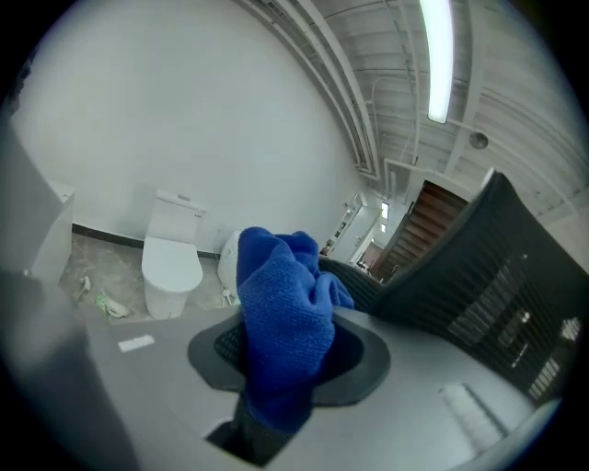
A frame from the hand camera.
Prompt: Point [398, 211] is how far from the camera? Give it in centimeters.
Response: 339.6

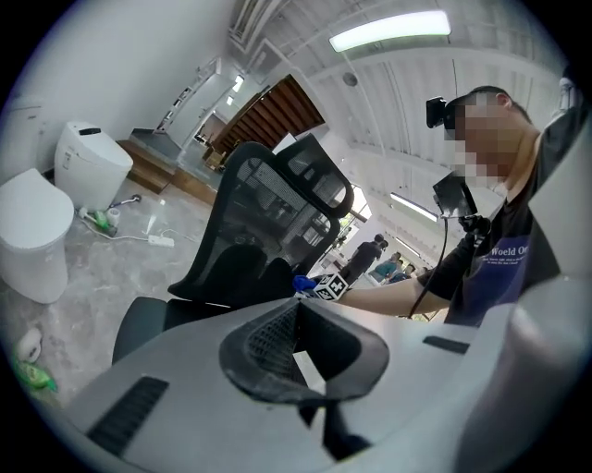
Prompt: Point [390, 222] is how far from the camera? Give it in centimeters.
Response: 497.0

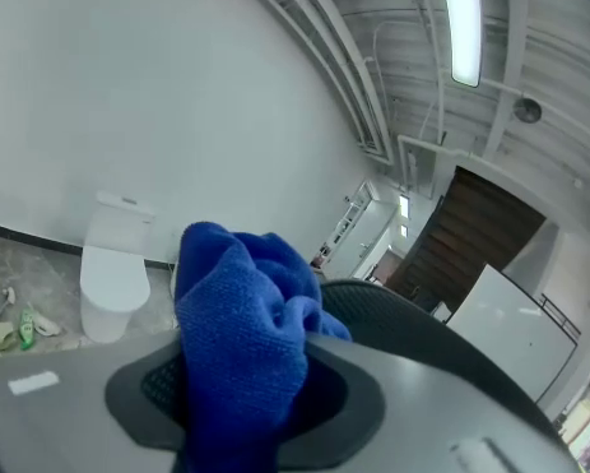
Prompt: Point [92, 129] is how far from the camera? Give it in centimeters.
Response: 70.7

